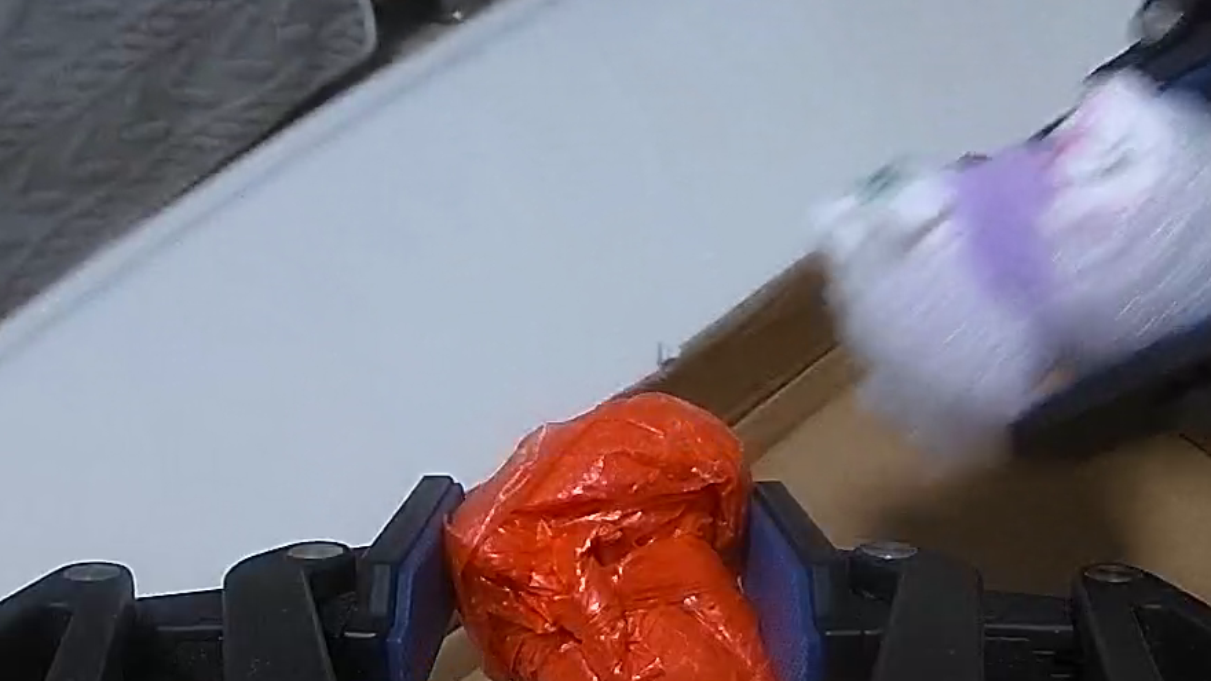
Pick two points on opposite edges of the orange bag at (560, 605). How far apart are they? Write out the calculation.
Physical span ≈ 3.7 cm
Endpoints: (466, 627), (732, 567)
Span in the image = sqrt((732 - 466)^2 + (627 - 567)^2) = 273 px
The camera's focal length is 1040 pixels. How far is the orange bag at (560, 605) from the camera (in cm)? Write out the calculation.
Depth = focal length * physical span / span in the image = 1040 * 3.7 / 273 = 14.1 cm
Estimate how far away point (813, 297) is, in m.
0.242
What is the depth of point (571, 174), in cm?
33.9
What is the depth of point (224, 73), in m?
1.010
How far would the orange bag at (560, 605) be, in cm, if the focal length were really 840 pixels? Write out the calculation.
Depth = focal length * physical span / span in the image = 840 * 3.7 / 273 = 11.4 cm
